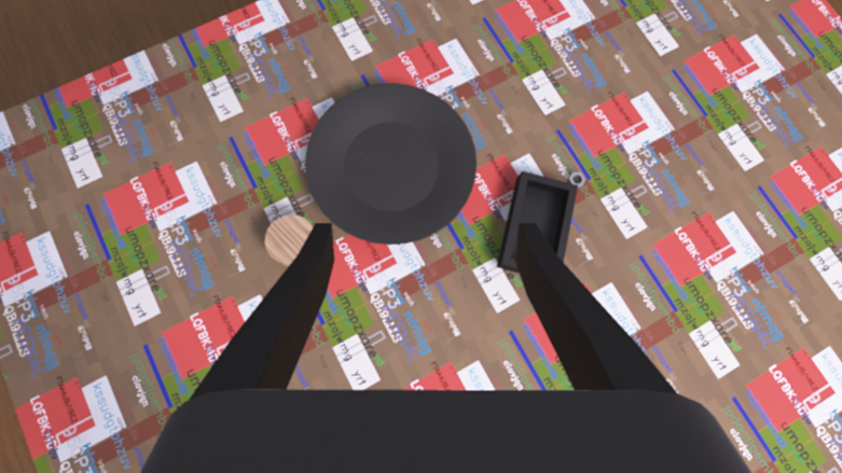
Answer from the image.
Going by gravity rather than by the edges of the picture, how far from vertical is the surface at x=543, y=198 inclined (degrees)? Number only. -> 90
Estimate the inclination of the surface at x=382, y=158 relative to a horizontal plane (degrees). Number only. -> 0
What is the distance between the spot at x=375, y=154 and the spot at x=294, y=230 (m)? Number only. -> 0.125
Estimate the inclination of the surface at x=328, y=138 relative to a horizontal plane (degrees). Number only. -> 24
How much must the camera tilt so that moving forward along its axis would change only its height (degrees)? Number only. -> 12
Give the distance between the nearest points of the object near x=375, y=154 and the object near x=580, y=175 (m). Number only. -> 0.106
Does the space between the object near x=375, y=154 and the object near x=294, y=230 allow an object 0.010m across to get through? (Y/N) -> Y
